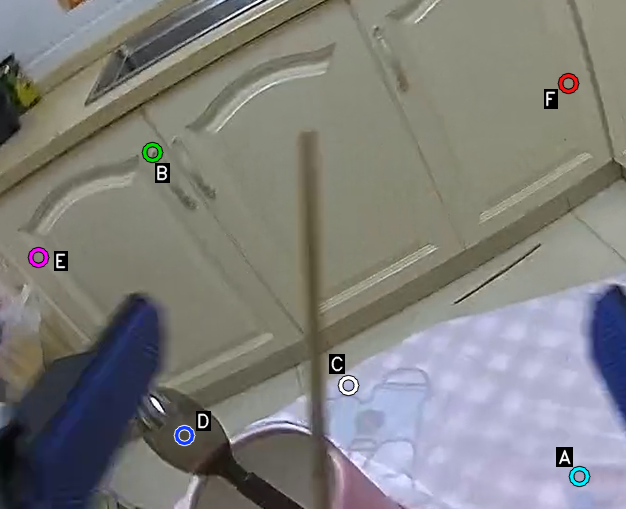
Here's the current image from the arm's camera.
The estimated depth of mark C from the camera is 40.5 cm.
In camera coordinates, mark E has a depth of 116.1 cm.
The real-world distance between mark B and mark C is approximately 79.9 cm.
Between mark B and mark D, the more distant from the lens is mark B.
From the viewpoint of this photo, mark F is 116.2 cm away.
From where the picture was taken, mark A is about 27.5 cm away.
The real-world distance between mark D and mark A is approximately 19.9 cm.
